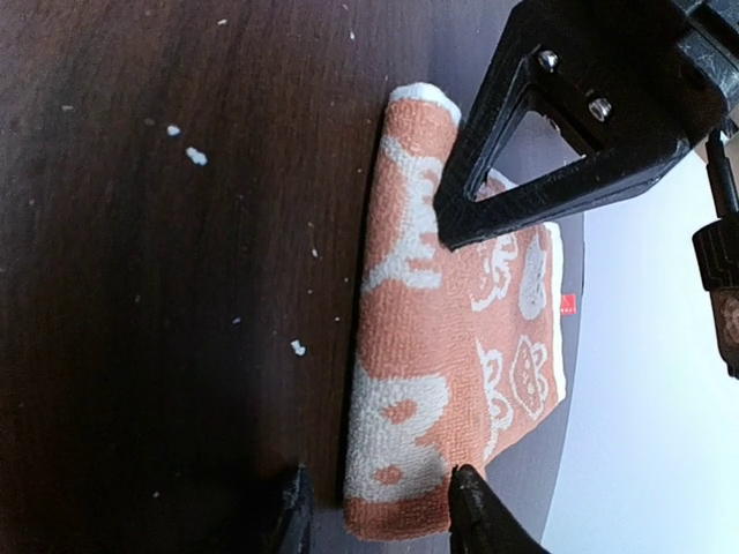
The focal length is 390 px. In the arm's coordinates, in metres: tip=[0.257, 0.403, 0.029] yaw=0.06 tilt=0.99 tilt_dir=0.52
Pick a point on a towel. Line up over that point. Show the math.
Towel: at (457, 366)
Where the gripper would land: (368, 479)
Offset right in the picture ~ 0.036 m
Offset up in the picture ~ 0.025 m
Picture right, in the arm's axes = (cos(yaw), sin(yaw)) = (cos(0.06), sin(0.06)) = (0.998, 0.060)
Picture up, in the arm's axes = (-sin(yaw), cos(yaw)) = (-0.060, 0.998)
Move = offset right * picture right + offset up * picture up = 0.036 * (0.998, 0.060) + 0.025 * (-0.060, 0.998) = (0.034, 0.027) m
Target = tip + move = (0.257, 0.403) + (0.034, 0.027) = (0.291, 0.430) m
Length of the move = sqrt(0.034**2 + 0.027**2) = 0.043 m
Lined up to begin with (within 0.02 m)? 0.043 >= 0.02, so no
